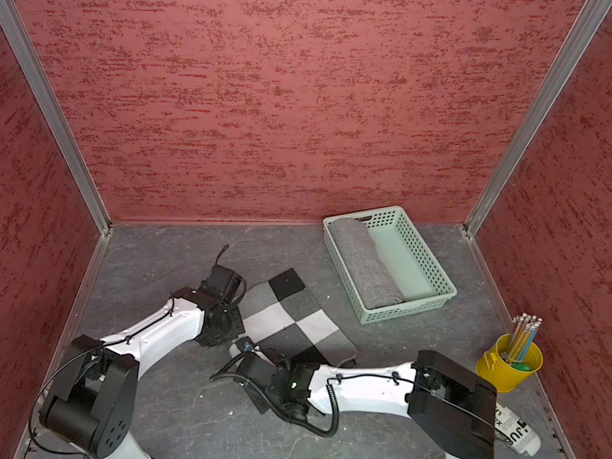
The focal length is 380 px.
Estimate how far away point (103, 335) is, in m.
0.98
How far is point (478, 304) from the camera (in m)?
1.06
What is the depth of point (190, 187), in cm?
115.4
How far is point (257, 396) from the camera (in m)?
0.68
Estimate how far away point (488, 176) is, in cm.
113.0
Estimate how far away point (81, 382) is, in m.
0.51
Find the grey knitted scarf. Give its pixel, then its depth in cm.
(354, 238), 108.8 cm
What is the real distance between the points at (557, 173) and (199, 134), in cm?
87.7
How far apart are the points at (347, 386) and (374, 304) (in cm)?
41.9
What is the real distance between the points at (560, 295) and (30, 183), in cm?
126.4
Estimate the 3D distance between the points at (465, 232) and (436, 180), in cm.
24.3
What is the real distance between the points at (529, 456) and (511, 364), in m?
0.18
